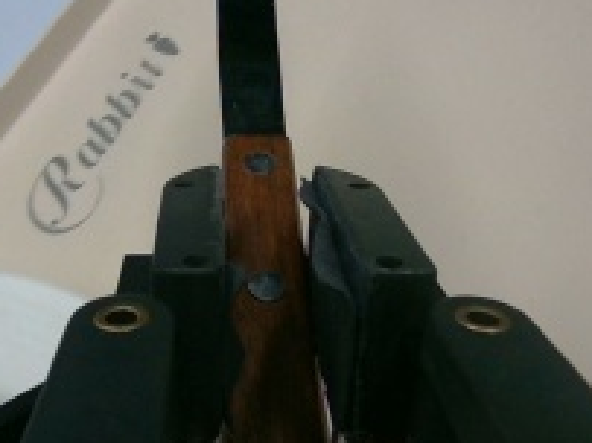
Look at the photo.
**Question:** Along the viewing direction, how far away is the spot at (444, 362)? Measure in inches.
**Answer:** Somewhere near 2.9 in.

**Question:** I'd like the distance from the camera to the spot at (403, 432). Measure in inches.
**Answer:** About 3.4 in.

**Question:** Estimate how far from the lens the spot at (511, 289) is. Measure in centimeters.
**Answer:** 17.9 cm or so.

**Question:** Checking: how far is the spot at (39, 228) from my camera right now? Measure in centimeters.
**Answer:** That's 21.7 cm.

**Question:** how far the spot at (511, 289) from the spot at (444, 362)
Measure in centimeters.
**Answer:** roughly 11.4 cm

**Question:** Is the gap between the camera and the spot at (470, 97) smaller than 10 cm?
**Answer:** no

